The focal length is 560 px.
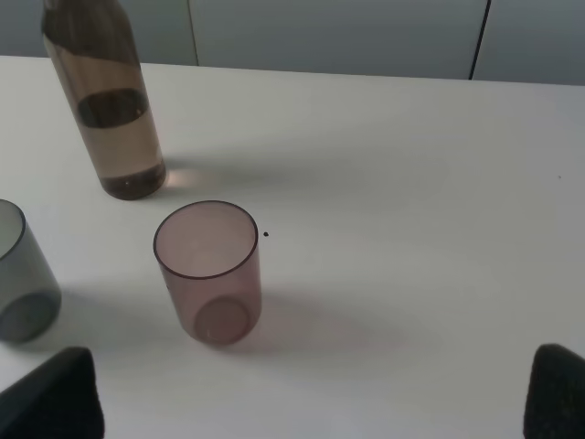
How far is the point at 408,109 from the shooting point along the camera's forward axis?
647mm

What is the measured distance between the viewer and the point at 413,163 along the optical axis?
0.57 metres

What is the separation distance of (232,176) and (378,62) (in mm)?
381

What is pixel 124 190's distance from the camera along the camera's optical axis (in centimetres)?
52.5

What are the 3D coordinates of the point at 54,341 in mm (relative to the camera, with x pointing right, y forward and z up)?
(-176, 412, -89)

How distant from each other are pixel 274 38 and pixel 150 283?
0.50 meters

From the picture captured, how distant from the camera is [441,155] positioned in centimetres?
58.0

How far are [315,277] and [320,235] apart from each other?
49 mm

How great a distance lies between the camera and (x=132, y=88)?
0.46 m

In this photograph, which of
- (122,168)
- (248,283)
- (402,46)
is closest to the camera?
(248,283)

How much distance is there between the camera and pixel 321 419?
372 millimetres

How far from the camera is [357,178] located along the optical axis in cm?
55.4

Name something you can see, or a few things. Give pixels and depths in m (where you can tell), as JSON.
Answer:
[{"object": "mauve cup", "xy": [209, 272]}, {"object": "bottle", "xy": [104, 103], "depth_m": 0.454}, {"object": "grey cup", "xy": [21, 273], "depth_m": 0.369}]

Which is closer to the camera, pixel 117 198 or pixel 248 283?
pixel 248 283

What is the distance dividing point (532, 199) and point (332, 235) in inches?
7.75

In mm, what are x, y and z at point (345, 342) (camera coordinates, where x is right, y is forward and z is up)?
(38, 413, -90)

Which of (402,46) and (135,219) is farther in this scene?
(402,46)

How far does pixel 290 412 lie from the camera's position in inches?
14.78
